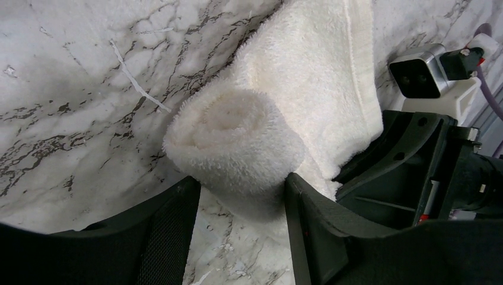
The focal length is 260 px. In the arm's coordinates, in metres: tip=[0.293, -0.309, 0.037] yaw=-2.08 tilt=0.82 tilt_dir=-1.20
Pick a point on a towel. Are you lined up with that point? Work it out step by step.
Towel: at (282, 118)
Spot straight below the gripper: (241, 177)
Offset right in the picture: about 0.014 m
Offset up in the picture: about 0.036 m
Picture right, in the arm's axes = (cos(yaw), sin(yaw)) = (cos(-2.08), sin(-2.08)) = (-0.487, -0.873)
Picture up, in the arm's axes = (-sin(yaw), cos(yaw)) = (0.873, -0.487)
Move = offset right * picture right + offset up * picture up = 0.014 * (-0.487, -0.873) + 0.036 * (0.873, -0.487) = (0.025, -0.030) m
Goal = tip + move = (0.293, -0.309) + (0.025, -0.030) = (0.318, -0.339) m
Distance to move = sqrt(0.025^2 + (-0.030)^2) = 0.039 m
Lined up (within 0.02 m)? 0.039 >= 0.02, so no
